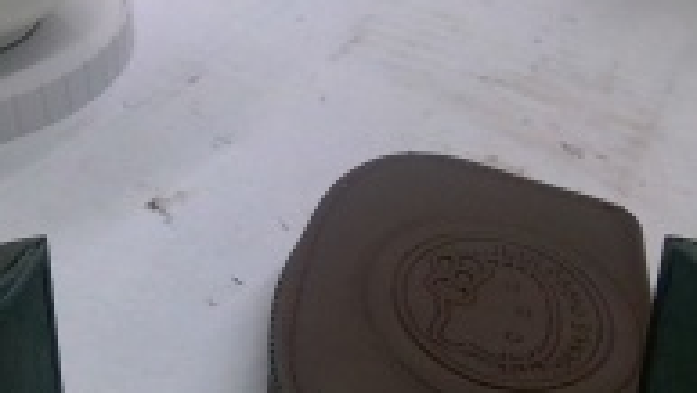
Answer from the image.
how far away is the spot at pixel (561, 369) from the camera in this shot
(Unit: mm) Roughly is fine. Return JSON.
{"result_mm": 164}
distance from camera to the spot at pixel (269, 146)? (Unit: mm) Roughly is fine. Return JSON.
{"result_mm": 265}
Quick one: the spot at pixel (88, 355) or the spot at pixel (34, 30), which is farther out from the camera? Return JSON.
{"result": "spot at pixel (34, 30)"}
Depth of the spot at pixel (305, 283) from the viewer? (Unit: mm) Roughly is fine. Return JSON.
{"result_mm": 176}
how far the spot at pixel (561, 369) from the spot at pixel (9, 236)
(Unit: mm) Roughly is fine. Return JSON.
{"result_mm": 151}
How much more distant than the spot at pixel (9, 236) is the spot at pixel (630, 37)? (Unit: mm) Roughly is fine. Return JSON.
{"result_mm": 152}
How far would I have to move to get from the spot at pixel (269, 146) to the spot at pixel (305, 283) in a straight line? (Unit: mm) Roughly is fine. Return JSON.
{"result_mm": 98}
